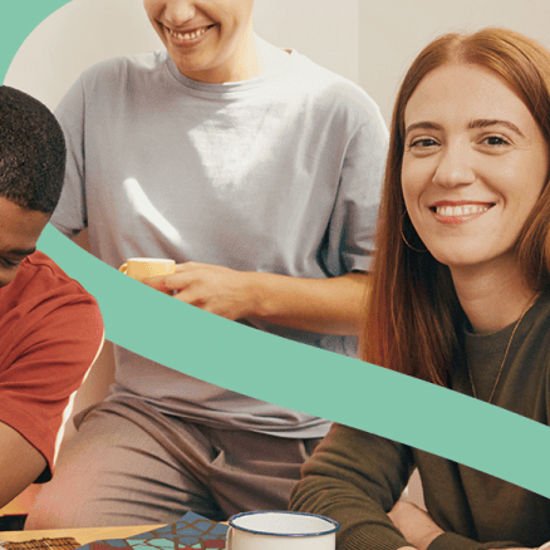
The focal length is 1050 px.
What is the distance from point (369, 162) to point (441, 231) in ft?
2.06

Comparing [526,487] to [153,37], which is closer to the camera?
[526,487]

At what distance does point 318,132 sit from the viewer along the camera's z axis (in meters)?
1.96

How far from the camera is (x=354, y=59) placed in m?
1.97

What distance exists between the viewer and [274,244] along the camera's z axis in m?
1.96

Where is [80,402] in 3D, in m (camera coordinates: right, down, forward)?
(-0.39, 0.25, 2.08)

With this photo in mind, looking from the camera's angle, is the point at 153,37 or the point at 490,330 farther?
the point at 153,37

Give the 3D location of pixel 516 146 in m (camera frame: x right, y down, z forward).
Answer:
(0.29, -0.16, 1.30)

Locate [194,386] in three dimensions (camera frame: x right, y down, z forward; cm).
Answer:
(-15, 21, 197)

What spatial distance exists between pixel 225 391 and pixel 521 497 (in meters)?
0.87

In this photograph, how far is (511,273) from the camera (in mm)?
1311

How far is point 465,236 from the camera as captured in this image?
1313mm

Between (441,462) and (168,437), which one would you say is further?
(168,437)

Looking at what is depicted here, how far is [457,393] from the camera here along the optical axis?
1309 mm

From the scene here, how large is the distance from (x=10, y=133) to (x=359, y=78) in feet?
2.85

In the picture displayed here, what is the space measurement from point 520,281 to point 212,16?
86cm

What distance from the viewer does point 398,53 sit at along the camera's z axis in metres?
1.89

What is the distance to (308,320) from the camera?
1933mm

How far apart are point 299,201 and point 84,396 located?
1.90 ft

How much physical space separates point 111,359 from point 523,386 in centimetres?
106

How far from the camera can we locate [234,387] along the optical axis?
1.91m
